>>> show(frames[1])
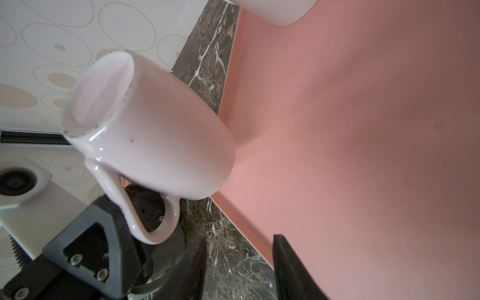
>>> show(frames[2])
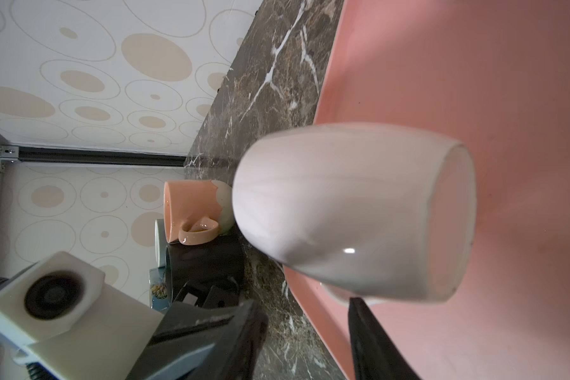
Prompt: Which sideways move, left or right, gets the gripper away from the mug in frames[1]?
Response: Right

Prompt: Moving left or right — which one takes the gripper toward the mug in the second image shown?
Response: Left

